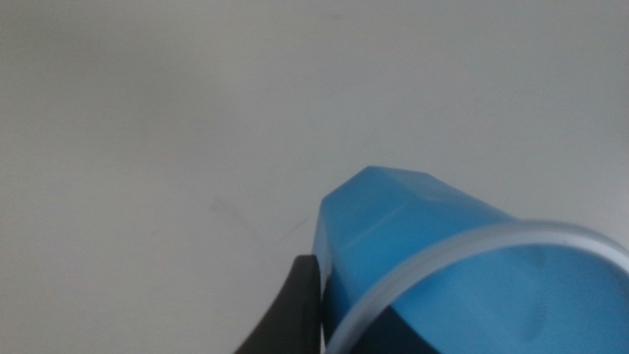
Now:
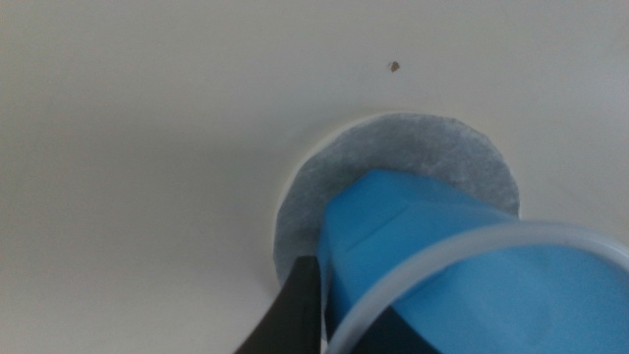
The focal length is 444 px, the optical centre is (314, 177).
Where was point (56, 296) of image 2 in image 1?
[530, 55]
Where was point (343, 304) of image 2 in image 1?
on the gripper
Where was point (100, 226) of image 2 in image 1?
[578, 20]
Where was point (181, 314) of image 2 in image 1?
[591, 101]
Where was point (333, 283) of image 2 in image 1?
on the gripper
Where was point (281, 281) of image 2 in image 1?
on the gripper
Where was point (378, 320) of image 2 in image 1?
on the gripper
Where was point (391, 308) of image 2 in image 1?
on the gripper
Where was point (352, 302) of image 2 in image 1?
on the gripper
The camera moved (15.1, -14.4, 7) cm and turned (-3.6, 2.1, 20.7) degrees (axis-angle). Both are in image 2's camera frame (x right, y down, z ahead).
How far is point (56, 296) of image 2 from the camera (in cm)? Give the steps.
Match in image 1: (530, 55)
Lens distortion: small
Corrected for the turn = (530, 55) rotated by (3.6, -2.1, -20.7) degrees = (453, -40)
Shift in x = 453 - 56 = 397 px
Pixels from centre = 453 - 314 = 139 px
Depth = (focal length · move right - pixels from centre · move ahead) / shift = (444 · 15.1 - 139 · 7) / 397 = (6704.4 - 973) / 397 = 5731.4 / 397 = 14.4 cm
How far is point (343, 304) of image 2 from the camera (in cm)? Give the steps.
Match in image 1: it moves with the camera, so can't triangulate
Estimated depth ≈ 10.1 cm
